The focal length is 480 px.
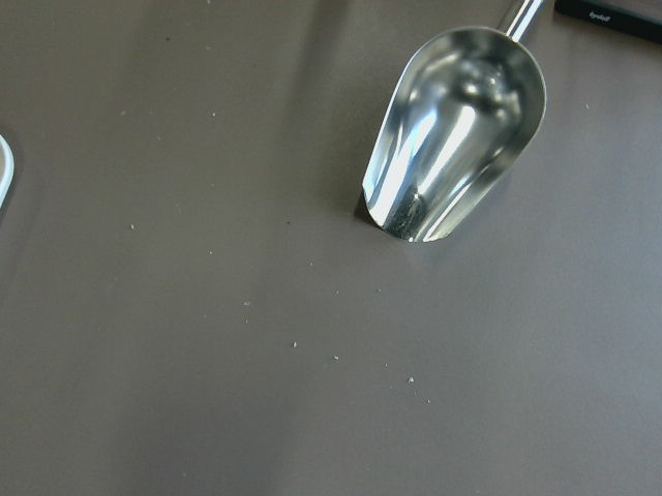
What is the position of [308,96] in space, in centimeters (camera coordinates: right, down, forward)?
(-1.8, -11.2, 35.7)

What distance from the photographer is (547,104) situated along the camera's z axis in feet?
1.20

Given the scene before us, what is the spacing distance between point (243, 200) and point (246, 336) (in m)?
0.10

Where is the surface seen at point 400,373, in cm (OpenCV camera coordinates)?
(4.6, 8.6, 32.2)

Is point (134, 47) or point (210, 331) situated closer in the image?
point (210, 331)

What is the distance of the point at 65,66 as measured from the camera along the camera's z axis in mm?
351

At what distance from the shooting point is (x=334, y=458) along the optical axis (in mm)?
310

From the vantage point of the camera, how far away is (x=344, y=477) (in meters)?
0.31

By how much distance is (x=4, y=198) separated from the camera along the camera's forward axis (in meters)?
0.33

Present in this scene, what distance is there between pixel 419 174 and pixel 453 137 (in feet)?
0.11

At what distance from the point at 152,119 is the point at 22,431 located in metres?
0.23

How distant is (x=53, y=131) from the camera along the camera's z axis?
0.34 metres

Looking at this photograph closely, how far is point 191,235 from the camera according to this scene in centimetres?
33.3

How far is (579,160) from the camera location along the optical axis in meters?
0.36

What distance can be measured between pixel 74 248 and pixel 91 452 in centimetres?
13.4

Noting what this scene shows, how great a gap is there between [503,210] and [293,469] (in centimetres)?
22.9

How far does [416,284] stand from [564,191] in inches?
5.19

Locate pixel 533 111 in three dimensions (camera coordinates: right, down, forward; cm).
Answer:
(13.3, -9.0, 31.6)

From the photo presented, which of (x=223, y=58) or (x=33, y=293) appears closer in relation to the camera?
(x=33, y=293)

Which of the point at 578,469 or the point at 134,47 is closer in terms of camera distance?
the point at 578,469

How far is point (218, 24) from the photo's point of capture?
1.195 ft
